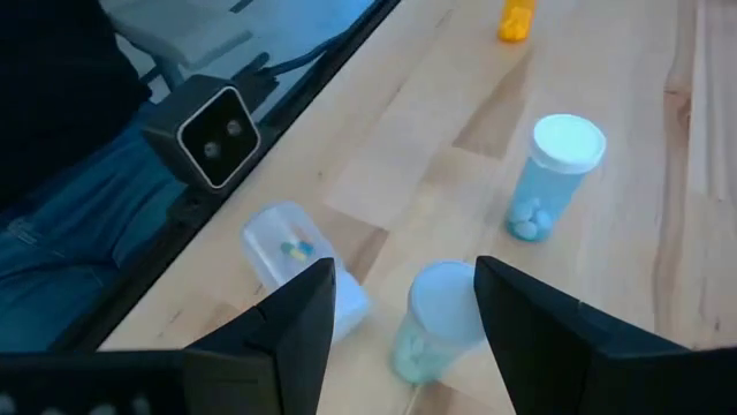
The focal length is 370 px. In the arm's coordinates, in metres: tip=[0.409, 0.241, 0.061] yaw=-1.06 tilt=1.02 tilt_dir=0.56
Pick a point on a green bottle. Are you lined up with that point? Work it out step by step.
Green bottle: pixel (433, 322)
Going straight down, the gripper lands at: (412, 282)
Error right in the image ≈ 0.004 m
Error up in the image ≈ -0.013 m
Image right, in the arm's axes = (cos(yaw), sin(yaw)) = (cos(-1.06), sin(-1.06)) = (0.489, -0.872)
Image up, in the arm's axes = (-sin(yaw), cos(yaw)) = (0.872, 0.489)
Move = error right × image right + error up × image up = 0.004 × (0.489, -0.872) + (-0.013) × (0.872, 0.489) = (-0.009, -0.010) m
Goal = tip + move = (0.409, 0.241) + (-0.009, -0.010) = (0.400, 0.231) m
Distance to move = √((-0.009)² + (-0.010)²) = 0.013 m
Lined up (within 0.02 m)? 0.013 < 0.02, so yes
